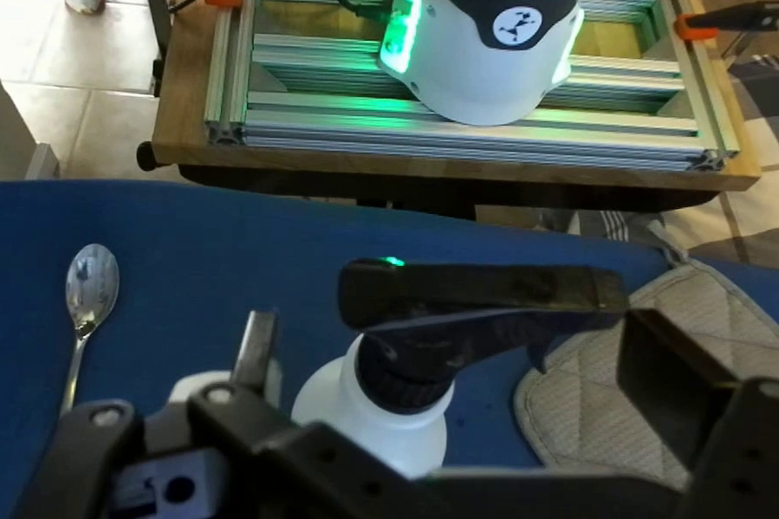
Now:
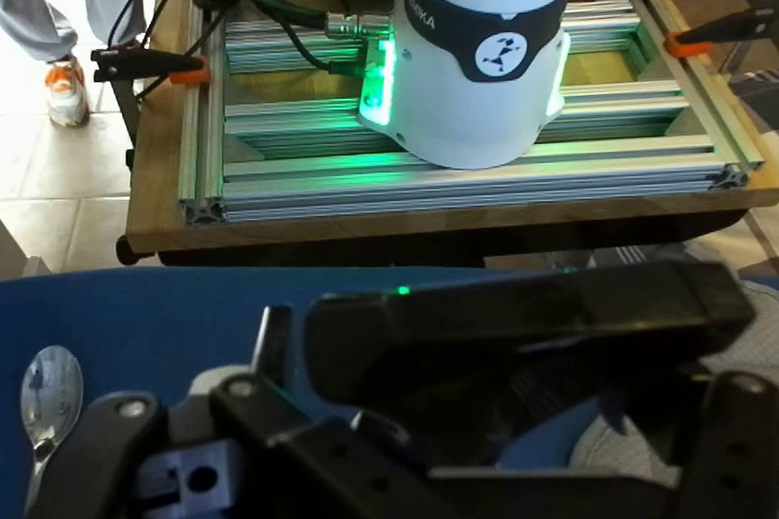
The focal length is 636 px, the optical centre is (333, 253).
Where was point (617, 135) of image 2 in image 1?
[614, 108]
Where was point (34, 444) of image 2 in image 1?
[77, 325]
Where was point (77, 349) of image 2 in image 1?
[115, 250]
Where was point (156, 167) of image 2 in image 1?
[183, 83]
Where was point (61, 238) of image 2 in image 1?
[69, 127]
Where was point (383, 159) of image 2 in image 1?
[396, 106]
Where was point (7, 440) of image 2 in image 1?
[53, 320]
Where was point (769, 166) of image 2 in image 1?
[744, 156]
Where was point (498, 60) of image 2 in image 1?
[514, 30]
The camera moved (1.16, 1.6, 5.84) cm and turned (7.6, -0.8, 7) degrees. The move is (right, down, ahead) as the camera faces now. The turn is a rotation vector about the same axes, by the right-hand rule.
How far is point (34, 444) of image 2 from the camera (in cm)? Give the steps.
Same point in image 1: (77, 325)
Lens distortion: small
With the camera's turn undone = (77, 325) rotated by (-7.6, 0.8, -7) degrees = (96, 443)
Disparity in x = 96 − 34 = 62 px
Pixels from centre = 96 − 333 = -237 px
Depth = (focal length × move right − pixels from centre × move ahead) ÷ disparity = (636 × 1.16 − (-237) × 5.84) ÷ 62 = (737.76 − (-1384.08)) ÷ 62 = 2121.84 ÷ 62 = 34.2 cm
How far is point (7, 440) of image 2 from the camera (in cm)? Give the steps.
Same point in image 1: (53, 320)
Lens distortion: small
With the camera's turn undone = (53, 320) rotated by (-7.6, 0.8, -7) degrees = (72, 440)
Disparity in x = 72 − 7 = 65 px
Pixels from centre = 72 − 333 = -261 px
Depth = (focal length × move right − pixels from centre × move ahead) ÷ disparity = (636 × 1.16 − (-261) × 5.84) ÷ 65 = (737.76 − (-1524.24)) ÷ 65 = 2262 ÷ 65 = 34.8 cm
